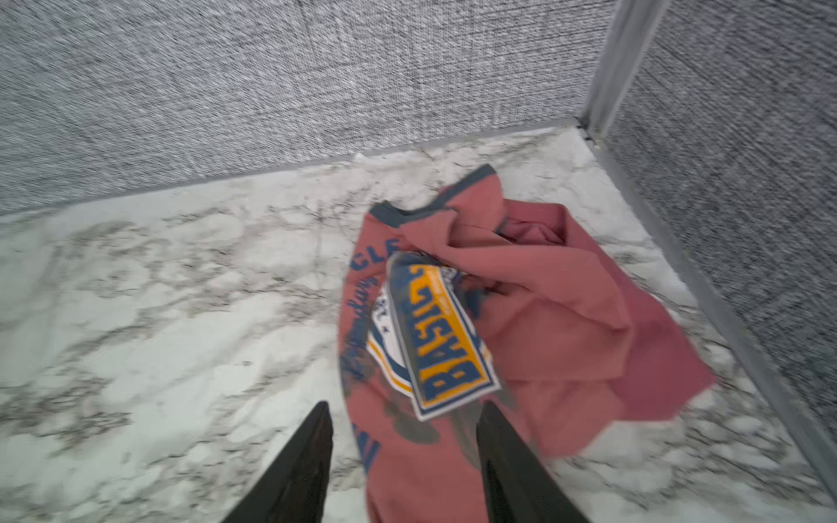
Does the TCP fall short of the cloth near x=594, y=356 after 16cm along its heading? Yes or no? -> No
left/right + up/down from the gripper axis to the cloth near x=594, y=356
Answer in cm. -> Right: 13.7cm, then down: 7.0cm
